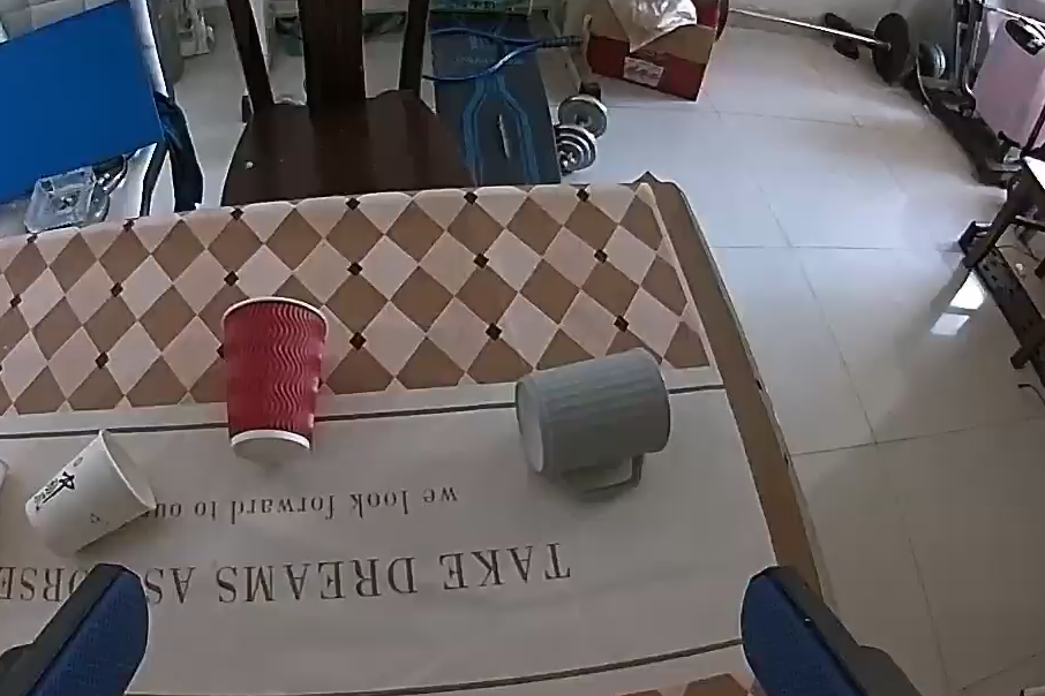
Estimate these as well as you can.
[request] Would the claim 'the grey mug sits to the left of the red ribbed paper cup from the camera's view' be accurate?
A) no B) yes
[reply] A) no
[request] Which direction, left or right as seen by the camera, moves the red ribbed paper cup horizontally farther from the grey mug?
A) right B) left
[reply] B) left
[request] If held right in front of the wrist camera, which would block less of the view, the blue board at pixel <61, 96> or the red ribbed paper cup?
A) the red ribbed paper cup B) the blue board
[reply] A) the red ribbed paper cup
